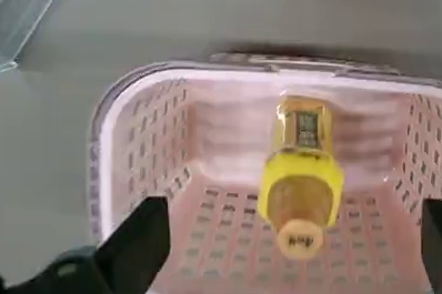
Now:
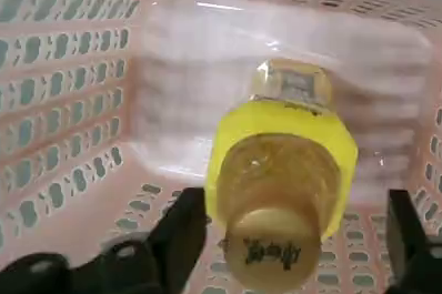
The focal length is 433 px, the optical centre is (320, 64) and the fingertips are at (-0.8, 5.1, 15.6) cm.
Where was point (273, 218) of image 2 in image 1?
[299, 224]
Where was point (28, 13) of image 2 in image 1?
[142, 106]
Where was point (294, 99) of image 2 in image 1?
[305, 146]
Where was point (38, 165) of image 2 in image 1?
[150, 189]
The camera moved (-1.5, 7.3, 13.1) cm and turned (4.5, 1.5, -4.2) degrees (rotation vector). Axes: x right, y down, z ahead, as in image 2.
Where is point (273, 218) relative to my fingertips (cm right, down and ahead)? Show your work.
In image 1: (299, 224)
Lens distortion: small
Without the rotation = (299, 224) rotated by (-4.5, -1.5, 4.2) degrees = (273, 262)
Parallax in y = 262 - 218 = 44 px
Pixels from centre = 262 - 64 = 198 px
Depth = (focal length · move down - pixels from centre · move ahead) / parallax = (433 · 7.3 - 198 · 13.1) / 44 = (3160.9 - 2593.8) / 44 = 567.1 / 44 = 12.9 cm
Right of the camera = (x - centre x) · depth / focal length = (273 - 320) · 12.9 / 433 = -1.4 cm
Down from the camera = (y - centre y) · depth / focal length = (218 - 64) · 12.9 / 433 = 4.6 cm
From the fingertips = (right, down, depth) - fingertips = (-1.4, 4.6, 12.9) - (-0.8, 5.1, 15.6) = (-0.6, -0.5, -2.7) cm
Would closing now pinch that exact spot? maybe
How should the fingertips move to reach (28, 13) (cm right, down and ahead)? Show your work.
In image 1: (142, 106)
Lens distortion: small
Without the rotation = (142, 106) rotated by (-4.5, -1.5, 4.2) degrees = (123, 127)
Parallax in y = 127 - 13 = 114 px
Pixels from centre = 127 - 64 = 63 px
Depth = (focal length · move down - pixels from centre · move ahead) / parallax = (433 · 7.3 - 63 · 13.1) / 114 = (3160.9 - 825.3) / 114 = 2335.6 / 114 = 20.5 cm
Right of the camera ≈ -14.0 cm
Down from the camera ≈ -2.5 cm
From the fingertips = (right, down, depth) - fingertips = (-14.0, -2.5, 20.5) - (-0.8, 5.1, 15.6) = (-13.2, -7.6, 4.9) cm
Would closing now pinch that exact spot? no
